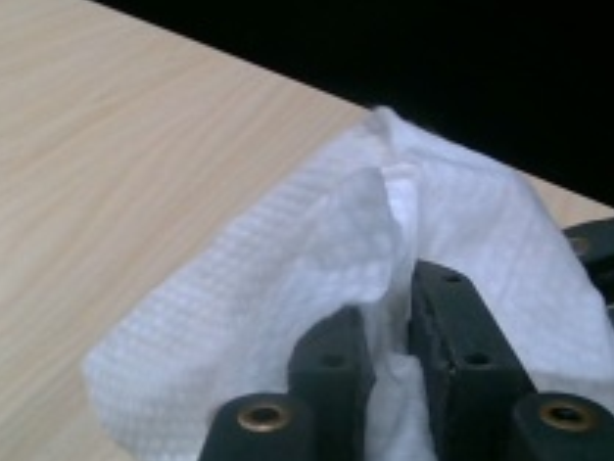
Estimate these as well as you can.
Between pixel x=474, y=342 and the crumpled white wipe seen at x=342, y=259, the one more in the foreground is pixel x=474, y=342.
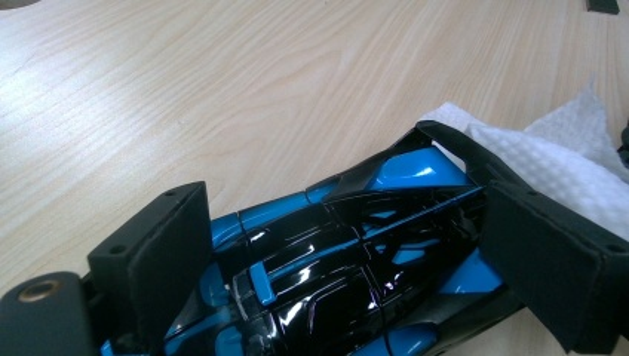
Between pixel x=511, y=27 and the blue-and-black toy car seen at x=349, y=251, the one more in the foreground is the blue-and-black toy car seen at x=349, y=251.
